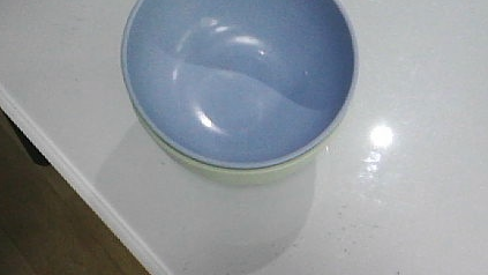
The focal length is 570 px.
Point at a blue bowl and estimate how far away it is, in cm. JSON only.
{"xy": [238, 47], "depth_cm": 38.4}
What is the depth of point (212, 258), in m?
0.35
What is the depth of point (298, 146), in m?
0.35
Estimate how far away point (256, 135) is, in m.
0.37
